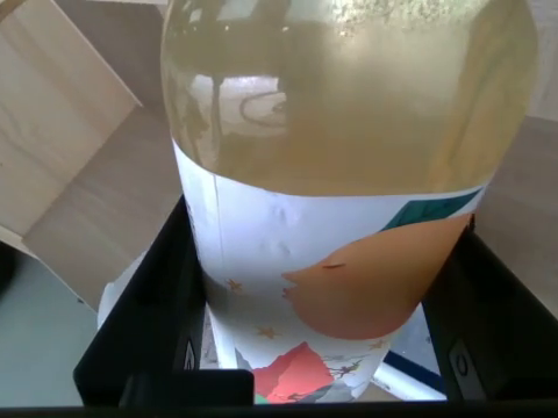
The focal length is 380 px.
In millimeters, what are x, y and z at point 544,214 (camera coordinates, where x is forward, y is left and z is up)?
(390, -271, -5)

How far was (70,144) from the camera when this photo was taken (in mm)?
660

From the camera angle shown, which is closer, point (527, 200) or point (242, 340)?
point (242, 340)

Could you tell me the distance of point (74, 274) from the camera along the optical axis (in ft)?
1.839

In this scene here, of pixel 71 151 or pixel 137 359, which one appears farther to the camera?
pixel 71 151

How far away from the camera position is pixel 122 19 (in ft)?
2.085

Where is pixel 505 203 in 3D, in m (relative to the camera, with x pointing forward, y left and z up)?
(0.409, -0.242, 0.006)

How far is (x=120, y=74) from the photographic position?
66.8 cm

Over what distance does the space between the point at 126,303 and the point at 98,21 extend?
67.6 cm

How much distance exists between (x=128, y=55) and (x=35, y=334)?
4.367 ft

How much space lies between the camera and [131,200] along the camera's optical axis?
0.606 metres

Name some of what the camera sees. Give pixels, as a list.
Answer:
- bottle (348,186)

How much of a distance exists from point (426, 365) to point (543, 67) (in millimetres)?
325

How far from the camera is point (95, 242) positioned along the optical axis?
0.583 meters

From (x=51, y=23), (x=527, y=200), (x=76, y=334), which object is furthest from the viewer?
(x=76, y=334)

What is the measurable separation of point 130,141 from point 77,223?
0.580 ft

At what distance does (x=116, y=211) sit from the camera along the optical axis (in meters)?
0.602

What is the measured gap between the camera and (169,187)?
592mm
